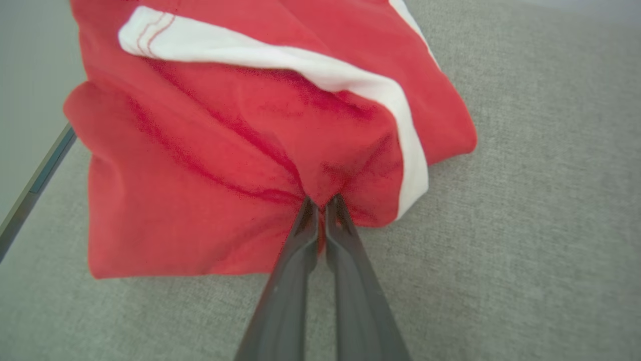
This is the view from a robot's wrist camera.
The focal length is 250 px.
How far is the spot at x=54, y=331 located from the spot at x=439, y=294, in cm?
Approx. 18.8 cm.

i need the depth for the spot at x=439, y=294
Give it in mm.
Approx. 89 mm.

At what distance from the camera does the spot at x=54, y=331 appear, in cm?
Approx. 11.6 cm.

